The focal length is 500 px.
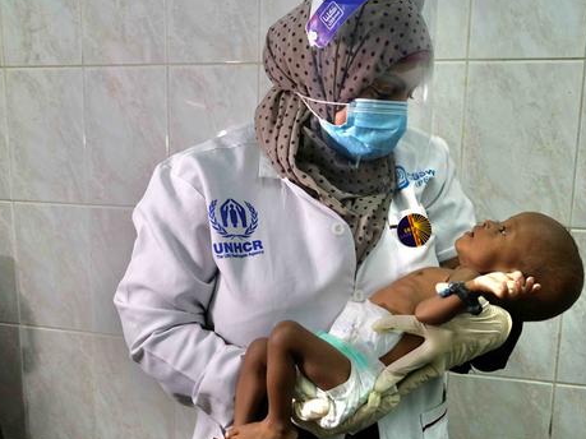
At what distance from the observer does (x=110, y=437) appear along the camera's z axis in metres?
1.84

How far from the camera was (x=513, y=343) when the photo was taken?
100 centimetres

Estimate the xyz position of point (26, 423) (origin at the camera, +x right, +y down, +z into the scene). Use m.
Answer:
(-1.00, 0.77, 1.94)

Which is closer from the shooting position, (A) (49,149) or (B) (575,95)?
(B) (575,95)

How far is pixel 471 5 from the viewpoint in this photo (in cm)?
135

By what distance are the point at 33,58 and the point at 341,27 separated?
1.28 m

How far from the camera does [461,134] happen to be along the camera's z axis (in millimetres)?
1411

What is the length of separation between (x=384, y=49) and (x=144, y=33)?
992 mm

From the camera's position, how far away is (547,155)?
4.43 feet

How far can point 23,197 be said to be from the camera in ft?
5.95

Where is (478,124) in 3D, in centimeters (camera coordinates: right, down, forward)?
(53, -27, 139)

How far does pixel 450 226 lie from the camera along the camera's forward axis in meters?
1.12

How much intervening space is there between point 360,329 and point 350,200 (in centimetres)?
26

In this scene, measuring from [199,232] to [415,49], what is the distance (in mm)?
533

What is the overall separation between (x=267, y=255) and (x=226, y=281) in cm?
9

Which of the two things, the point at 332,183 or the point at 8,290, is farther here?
the point at 8,290

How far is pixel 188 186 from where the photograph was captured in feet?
3.18

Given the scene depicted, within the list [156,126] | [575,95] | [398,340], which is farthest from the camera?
[156,126]

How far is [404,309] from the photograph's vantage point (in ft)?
2.96

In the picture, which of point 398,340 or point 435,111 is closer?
point 398,340

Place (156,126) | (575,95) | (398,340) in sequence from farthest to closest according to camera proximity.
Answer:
(156,126) > (575,95) > (398,340)

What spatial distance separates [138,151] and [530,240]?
1244 mm

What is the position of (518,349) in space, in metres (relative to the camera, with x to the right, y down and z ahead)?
(0.67, 0.38, 1.44)
